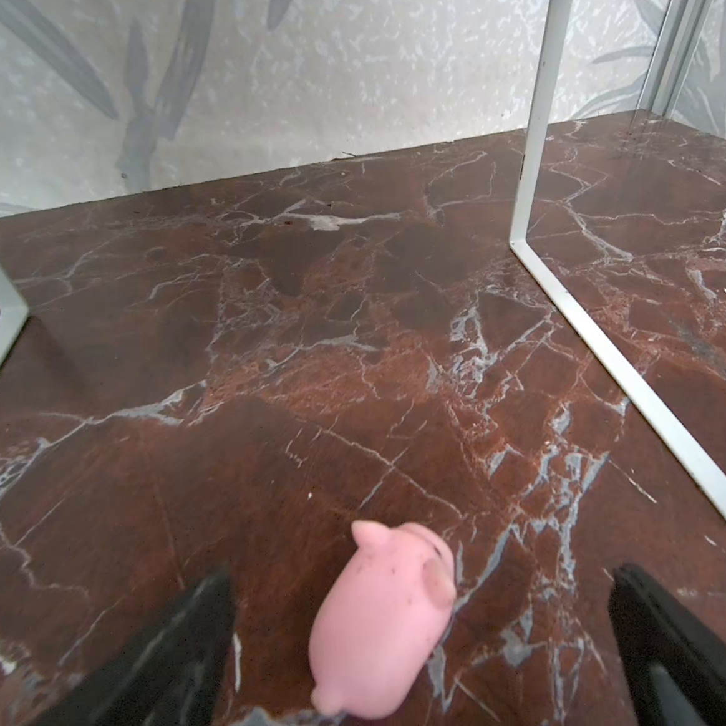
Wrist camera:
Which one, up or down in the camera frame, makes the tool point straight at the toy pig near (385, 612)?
Down
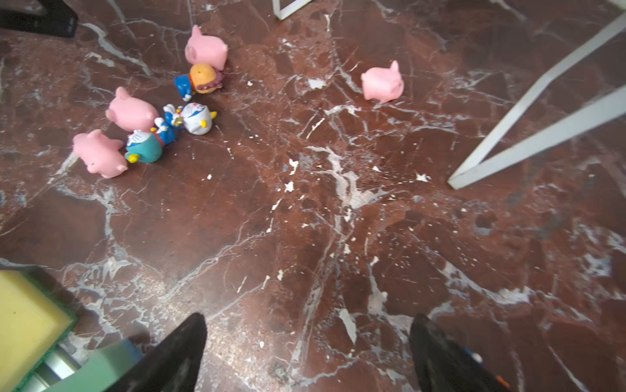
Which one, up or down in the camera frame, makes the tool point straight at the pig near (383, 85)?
Up
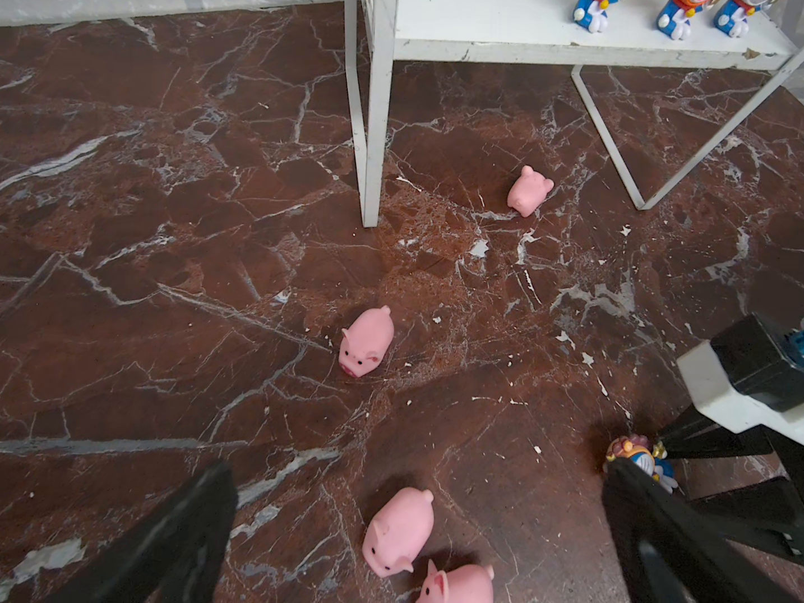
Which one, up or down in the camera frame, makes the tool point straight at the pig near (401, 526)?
Down
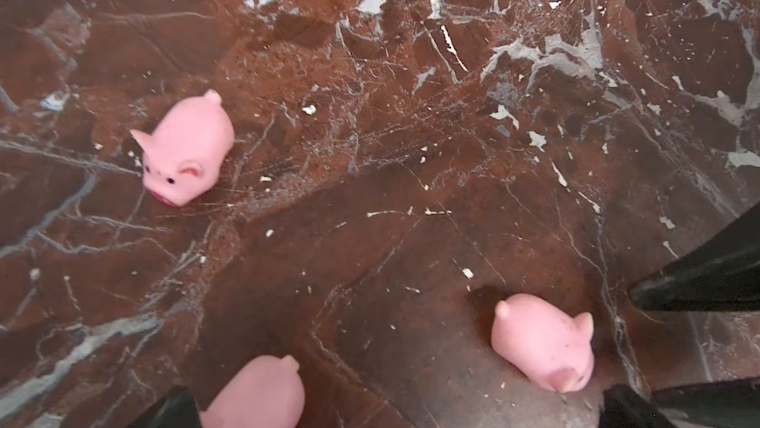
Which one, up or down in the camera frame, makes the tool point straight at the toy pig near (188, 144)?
Up
